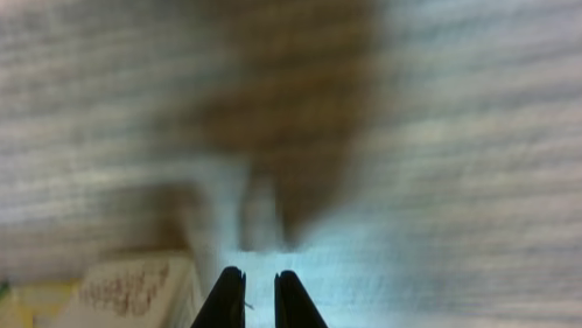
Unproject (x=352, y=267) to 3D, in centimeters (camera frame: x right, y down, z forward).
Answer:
(1.7, 2.9, 10.9)

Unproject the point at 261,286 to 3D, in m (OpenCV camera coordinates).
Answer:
(-0.009, 0.036, 0.112)

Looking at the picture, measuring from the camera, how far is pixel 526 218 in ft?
0.331

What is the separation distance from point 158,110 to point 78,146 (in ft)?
0.081

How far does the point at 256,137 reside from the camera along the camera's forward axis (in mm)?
94

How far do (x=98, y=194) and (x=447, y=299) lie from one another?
103 millimetres

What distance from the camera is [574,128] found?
91mm

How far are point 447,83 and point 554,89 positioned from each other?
0.079 ft

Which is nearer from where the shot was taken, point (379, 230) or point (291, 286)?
point (291, 286)

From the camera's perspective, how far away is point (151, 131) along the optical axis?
9.4 cm

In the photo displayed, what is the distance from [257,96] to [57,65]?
4.9 cm

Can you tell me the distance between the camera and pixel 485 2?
0.264 ft

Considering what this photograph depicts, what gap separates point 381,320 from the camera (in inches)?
4.57

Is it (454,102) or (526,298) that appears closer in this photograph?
(454,102)

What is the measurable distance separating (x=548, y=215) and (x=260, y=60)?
0.083 metres

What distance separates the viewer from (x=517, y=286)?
10.9 centimetres

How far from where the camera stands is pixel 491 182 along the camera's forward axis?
97 mm

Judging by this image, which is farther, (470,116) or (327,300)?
(327,300)

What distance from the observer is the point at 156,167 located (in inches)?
3.85

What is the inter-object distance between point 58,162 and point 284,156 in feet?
0.198

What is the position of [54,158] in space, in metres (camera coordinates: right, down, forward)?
(-0.063, -0.002, 0.097)
